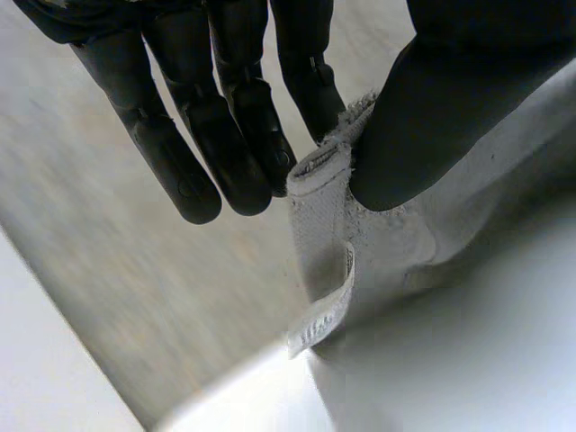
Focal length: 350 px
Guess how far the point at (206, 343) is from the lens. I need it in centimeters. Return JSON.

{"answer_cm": 54.9}

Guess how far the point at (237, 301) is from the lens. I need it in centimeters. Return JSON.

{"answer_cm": 55.4}

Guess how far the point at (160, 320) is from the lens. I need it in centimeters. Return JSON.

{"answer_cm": 54.9}

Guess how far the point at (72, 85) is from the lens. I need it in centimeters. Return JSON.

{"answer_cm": 55.0}

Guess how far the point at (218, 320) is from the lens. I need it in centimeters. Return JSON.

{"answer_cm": 55.1}

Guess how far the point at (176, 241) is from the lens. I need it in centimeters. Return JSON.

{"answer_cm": 55.7}

